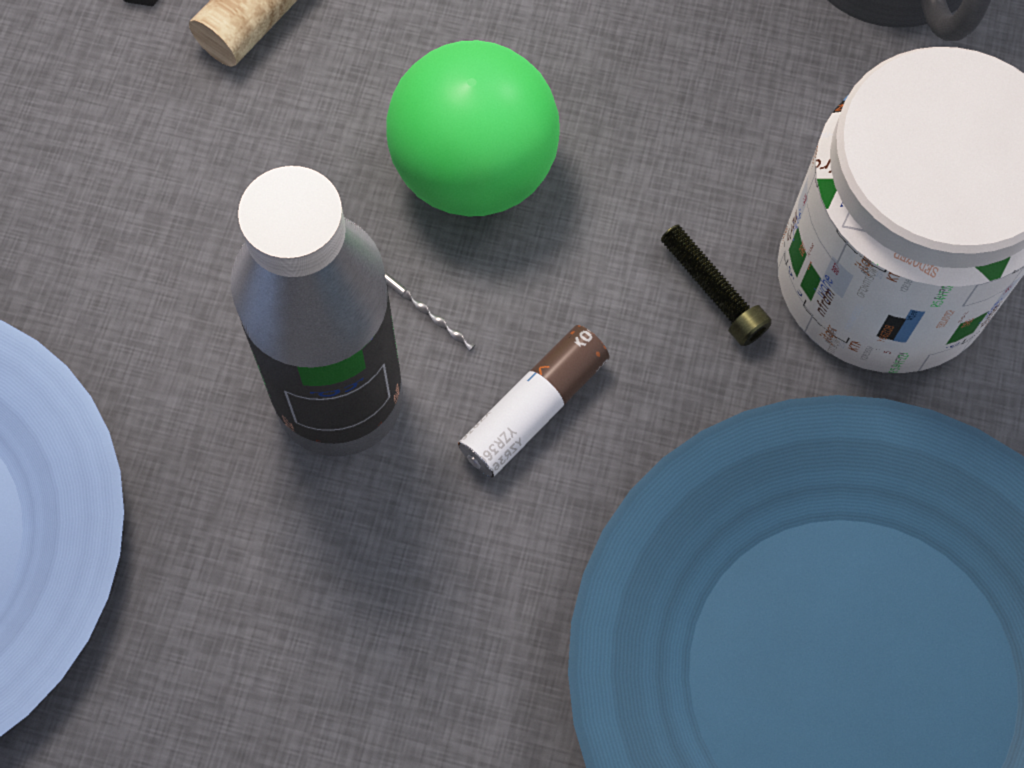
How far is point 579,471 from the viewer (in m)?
0.583

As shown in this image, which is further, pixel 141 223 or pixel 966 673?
pixel 141 223

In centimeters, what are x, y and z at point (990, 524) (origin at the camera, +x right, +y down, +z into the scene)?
(17.4, 5.1, 56.6)

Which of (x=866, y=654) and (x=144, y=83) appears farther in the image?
(x=144, y=83)

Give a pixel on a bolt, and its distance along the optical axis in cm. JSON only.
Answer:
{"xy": [717, 288], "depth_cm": 59.9}

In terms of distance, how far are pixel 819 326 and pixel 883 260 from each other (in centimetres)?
6.7

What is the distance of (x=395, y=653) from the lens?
558 mm

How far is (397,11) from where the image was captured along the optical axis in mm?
657

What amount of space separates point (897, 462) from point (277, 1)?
308 millimetres

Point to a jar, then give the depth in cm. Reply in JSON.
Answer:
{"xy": [911, 212], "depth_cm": 50.7}

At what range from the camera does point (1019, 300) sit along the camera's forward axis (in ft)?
2.004

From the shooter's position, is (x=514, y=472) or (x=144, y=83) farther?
(x=144, y=83)

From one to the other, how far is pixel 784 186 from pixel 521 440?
0.514ft

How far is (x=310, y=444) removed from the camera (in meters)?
0.577

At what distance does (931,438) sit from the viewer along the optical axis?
1.877ft

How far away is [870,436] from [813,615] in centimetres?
7.0

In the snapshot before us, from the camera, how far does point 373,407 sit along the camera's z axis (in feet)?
1.815

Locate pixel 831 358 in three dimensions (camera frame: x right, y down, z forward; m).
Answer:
(0.124, -0.010, 0.601)

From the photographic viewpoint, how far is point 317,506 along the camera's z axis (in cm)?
57.7
